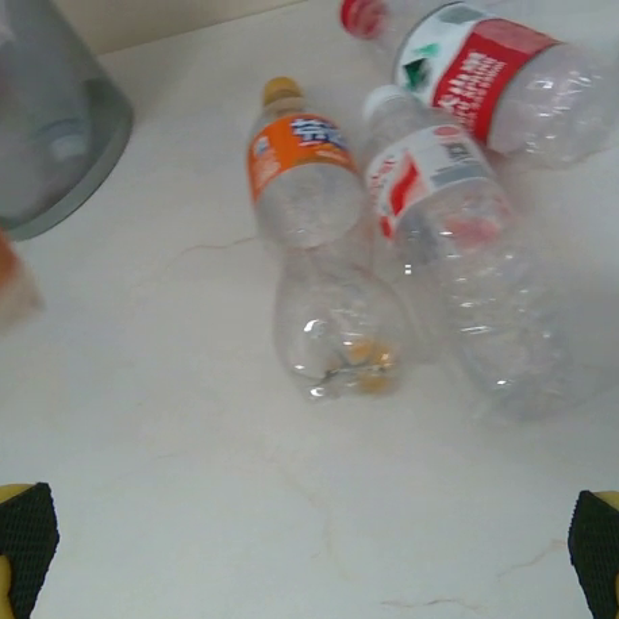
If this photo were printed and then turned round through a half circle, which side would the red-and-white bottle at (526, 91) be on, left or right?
left
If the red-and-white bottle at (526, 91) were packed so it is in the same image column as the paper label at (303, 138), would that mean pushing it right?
no
